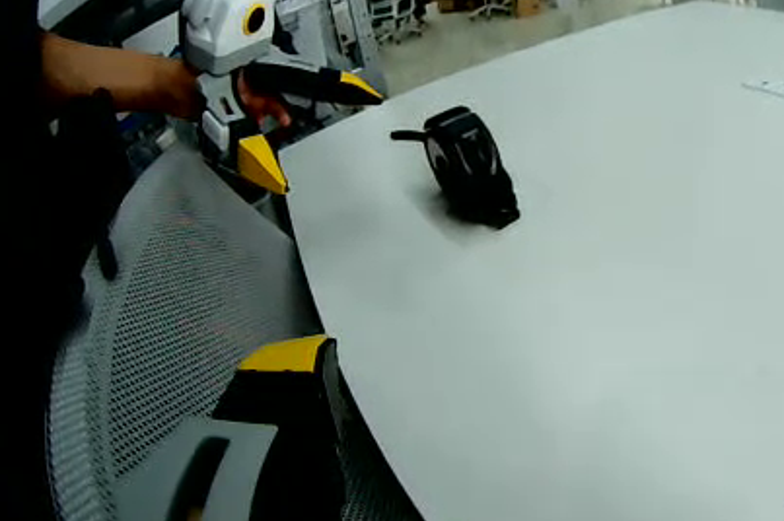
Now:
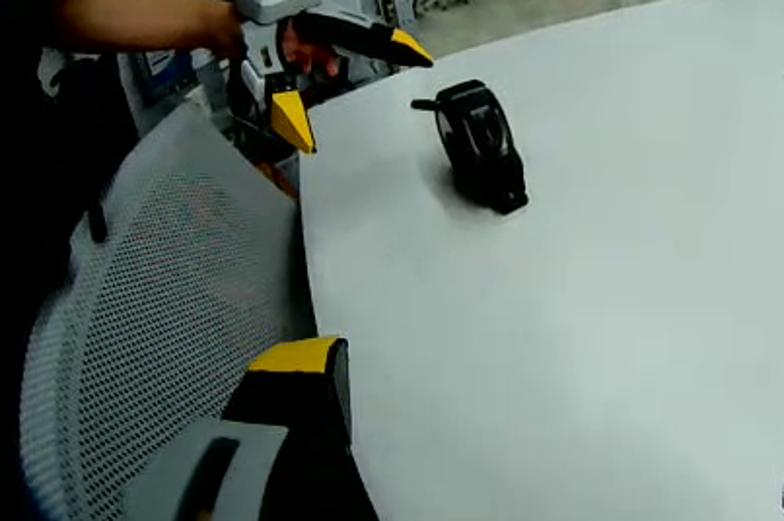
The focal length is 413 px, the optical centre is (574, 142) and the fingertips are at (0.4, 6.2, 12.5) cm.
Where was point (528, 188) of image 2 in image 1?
[519, 203]
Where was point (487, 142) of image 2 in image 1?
[479, 162]
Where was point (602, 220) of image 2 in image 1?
[591, 227]
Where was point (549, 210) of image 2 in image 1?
[541, 222]
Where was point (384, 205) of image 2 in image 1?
[379, 229]
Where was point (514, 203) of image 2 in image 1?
[508, 217]
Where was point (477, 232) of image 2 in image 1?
[473, 249]
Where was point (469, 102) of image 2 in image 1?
[458, 126]
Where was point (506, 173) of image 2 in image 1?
[498, 191]
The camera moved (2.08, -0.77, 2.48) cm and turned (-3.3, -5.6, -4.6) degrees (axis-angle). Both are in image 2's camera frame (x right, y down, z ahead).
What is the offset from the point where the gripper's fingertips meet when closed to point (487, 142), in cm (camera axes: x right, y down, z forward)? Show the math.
Match in image 1: (479, 162)
Lens distortion: small
Without the rotation = (479, 162) rotated by (3.3, 5.6, 4.6) degrees = (520, 132)
Parallax in x = 520 - 487 = 33 px
Pixels from centre = 520 - 574 = -54 px
Depth = (focal length * move right - pixels from centre * move ahead) / parallax = (413 * 2.08 - (-54) * 2.48) / 33 = (859.04 - (-133.92)) / 33 = 992.96 / 33 = 30.1 cm
Right of the camera = (x - centre x) * depth / focal length = (487 - 574) * 30.1 / 413 = -6.3 cm
Down from the camera = (y - centre y) * depth / focal length = (142 - 142) * 30.1 / 413 = 0.0 cm
From the fingertips = (right, down, depth) - fingertips = (-6.3, 0.0, 30.1) - (0.4, 6.2, 12.5) = (-6.7, -6.2, 17.6) cm
Between the fingers? no
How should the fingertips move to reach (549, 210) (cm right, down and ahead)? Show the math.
Match in image 1: (541, 222)
Lens distortion: small
Without the rotation = (541, 222) rotated by (3.3, 5.6, 4.6) degrees = (576, 196)
Parallax in x = 576 - 549 = 27 px
Pixels from centre = 576 - 574 = 2 px
Depth = (focal length * move right - pixels from centre * move ahead) / parallax = (413 * 2.08 - 2 * 2.48) / 27 = (859.04 - 4.96) / 27 = 854.08 / 27 = 31.6 cm
Right of the camera = (x - centre x) * depth / focal length = (549 - 574) * 31.6 / 413 = -1.9 cm
Down from the camera = (y - centre y) * depth / focal length = (210 - 142) * 31.6 / 413 = 5.2 cm
From the fingertips = (right, down, depth) - fingertips = (-1.9, 5.2, 31.6) - (0.4, 6.2, 12.5) = (-2.3, -1.0, 19.1) cm
Between the fingers? no
